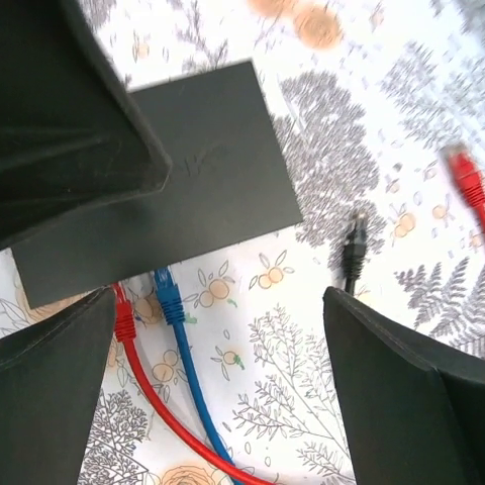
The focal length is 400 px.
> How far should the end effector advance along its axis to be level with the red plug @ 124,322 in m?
0.03 m
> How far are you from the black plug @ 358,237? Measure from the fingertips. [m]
0.13 m
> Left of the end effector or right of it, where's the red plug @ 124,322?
left
